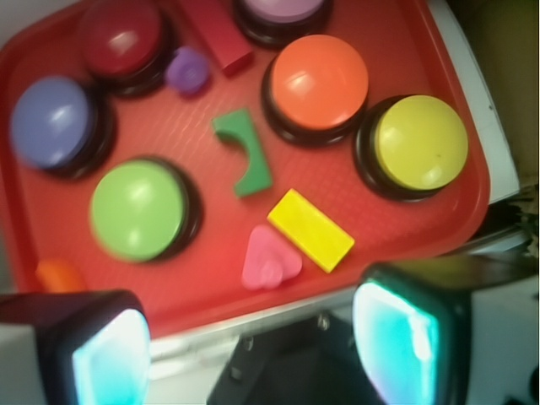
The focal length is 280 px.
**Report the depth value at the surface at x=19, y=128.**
About 9 in

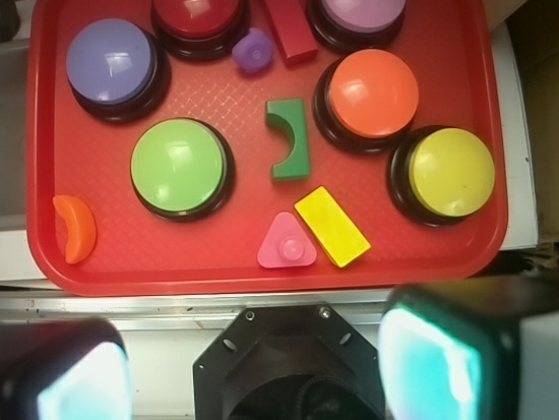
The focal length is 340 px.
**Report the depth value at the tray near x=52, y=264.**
About 11 in

